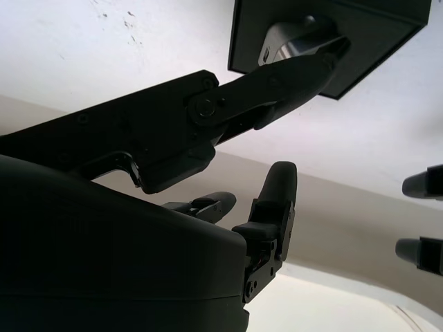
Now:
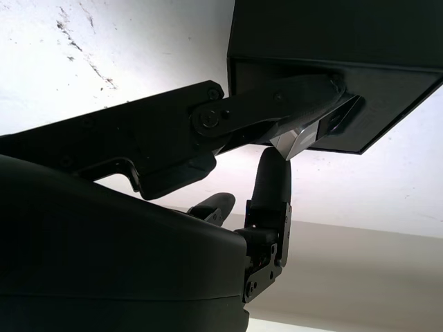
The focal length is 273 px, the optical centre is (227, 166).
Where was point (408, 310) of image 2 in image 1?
[349, 252]
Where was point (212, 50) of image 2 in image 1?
out of view
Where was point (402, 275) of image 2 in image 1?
[352, 224]
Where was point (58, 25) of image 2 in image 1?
out of view
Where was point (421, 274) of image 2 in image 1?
[368, 225]
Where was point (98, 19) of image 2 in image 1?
out of view
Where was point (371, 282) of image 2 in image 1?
[325, 227]
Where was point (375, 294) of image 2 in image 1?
[326, 237]
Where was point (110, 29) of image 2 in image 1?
out of view
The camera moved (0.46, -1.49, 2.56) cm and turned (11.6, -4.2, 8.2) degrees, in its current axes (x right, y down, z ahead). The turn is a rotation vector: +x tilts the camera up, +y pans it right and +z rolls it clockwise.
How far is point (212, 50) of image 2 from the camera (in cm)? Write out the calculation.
In image 1: out of view, so can't triangulate
Depth ≈ 16.7 cm
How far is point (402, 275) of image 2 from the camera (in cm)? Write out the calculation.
In image 1: (352, 224)
Lens distortion: small
With the camera's turn undone = (352, 224) rotated by (-11.6, 4.2, -8.2) degrees = (398, 266)
Disparity in y = 266 - 275 = -9 px, too small to triangulate
Depth ≈ 67.2 cm
